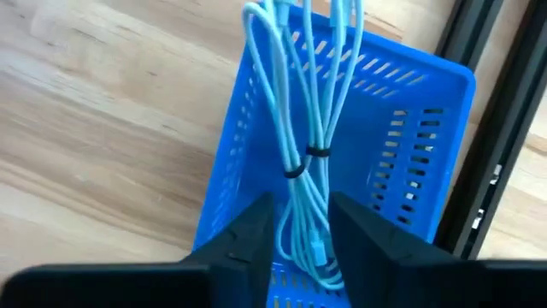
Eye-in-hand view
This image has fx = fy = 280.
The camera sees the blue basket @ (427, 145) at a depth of 0.159 metres.
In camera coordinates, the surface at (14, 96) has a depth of 0.160 metres.
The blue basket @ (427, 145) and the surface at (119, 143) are 0.186 metres apart.
